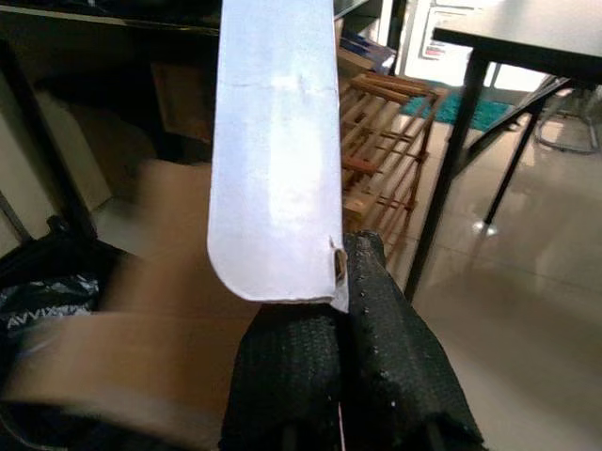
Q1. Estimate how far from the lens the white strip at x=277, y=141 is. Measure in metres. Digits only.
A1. 0.074

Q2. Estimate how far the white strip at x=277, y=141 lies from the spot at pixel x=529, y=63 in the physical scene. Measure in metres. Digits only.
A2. 0.460

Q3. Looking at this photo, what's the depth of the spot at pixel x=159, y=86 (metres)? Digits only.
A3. 0.734

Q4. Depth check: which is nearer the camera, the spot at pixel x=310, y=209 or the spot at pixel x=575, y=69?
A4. spot at pixel x=310, y=209

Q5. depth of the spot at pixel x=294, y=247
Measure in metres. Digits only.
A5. 0.065

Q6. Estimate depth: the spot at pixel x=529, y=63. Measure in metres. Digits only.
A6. 0.420

